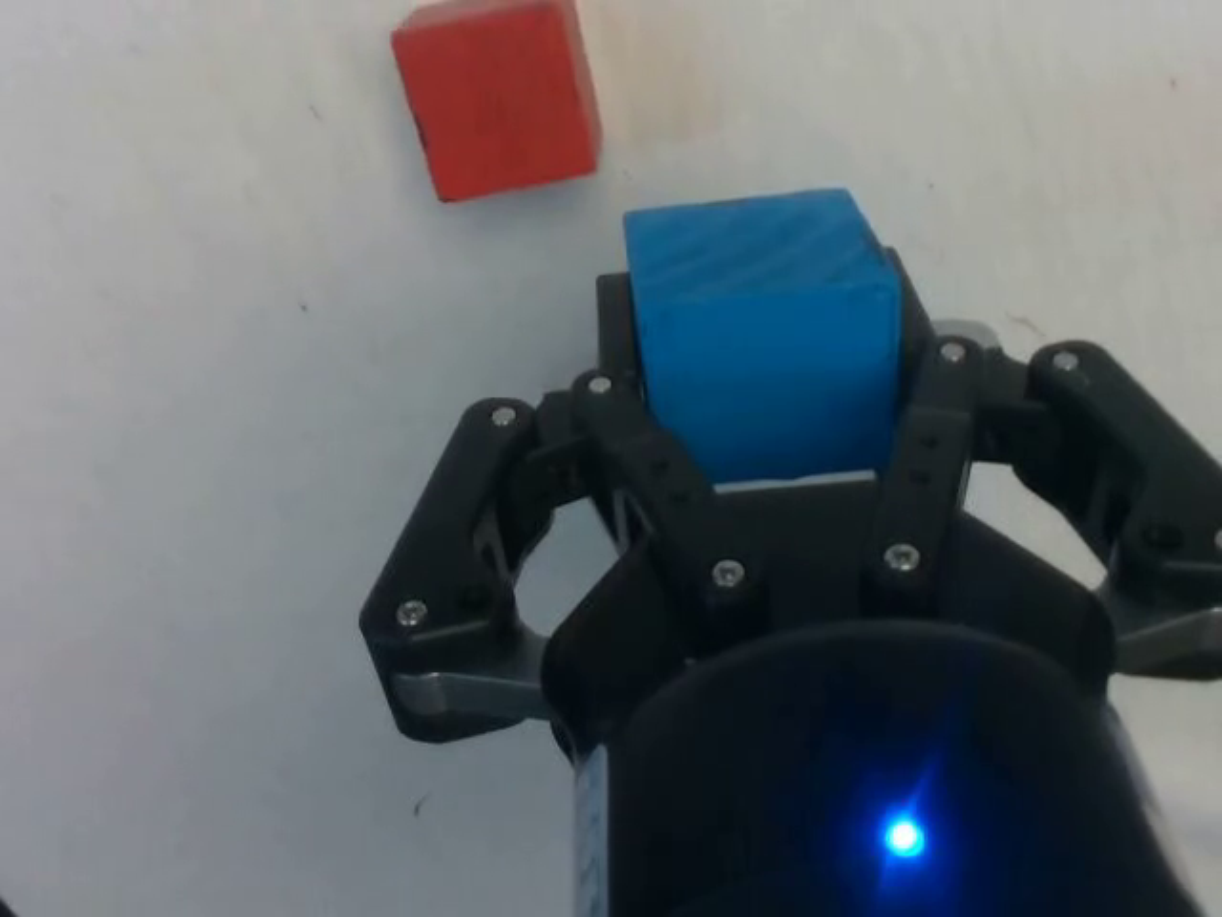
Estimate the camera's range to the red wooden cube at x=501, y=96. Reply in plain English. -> About 12.8 inches from the camera.
